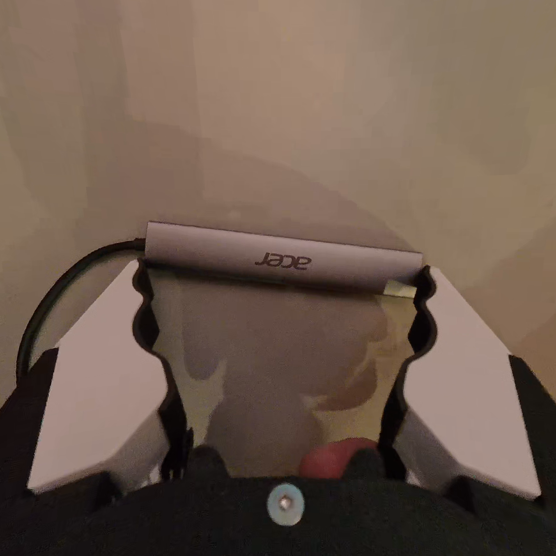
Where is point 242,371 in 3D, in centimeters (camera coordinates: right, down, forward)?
(-1.6, 4.5, 14.8)

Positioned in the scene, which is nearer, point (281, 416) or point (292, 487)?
point (292, 487)

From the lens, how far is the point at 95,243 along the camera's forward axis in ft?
0.49

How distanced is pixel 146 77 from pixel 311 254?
0.11 meters

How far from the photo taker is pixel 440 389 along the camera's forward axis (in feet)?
0.23

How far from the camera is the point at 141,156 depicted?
5.79 inches

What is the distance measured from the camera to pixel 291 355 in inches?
5.82

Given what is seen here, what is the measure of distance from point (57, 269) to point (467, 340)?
16.8 cm

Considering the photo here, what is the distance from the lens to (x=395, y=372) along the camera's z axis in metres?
0.15

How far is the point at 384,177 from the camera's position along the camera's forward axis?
146 millimetres

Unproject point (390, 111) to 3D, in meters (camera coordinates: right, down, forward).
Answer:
(0.052, -0.075, 0.145)

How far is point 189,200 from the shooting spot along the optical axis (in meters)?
0.15

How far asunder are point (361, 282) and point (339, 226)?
0.03m

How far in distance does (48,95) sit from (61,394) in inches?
5.61

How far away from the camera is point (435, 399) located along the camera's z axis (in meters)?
0.07

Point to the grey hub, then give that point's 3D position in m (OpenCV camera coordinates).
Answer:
[274,252], at (-0.001, -0.011, 0.138)
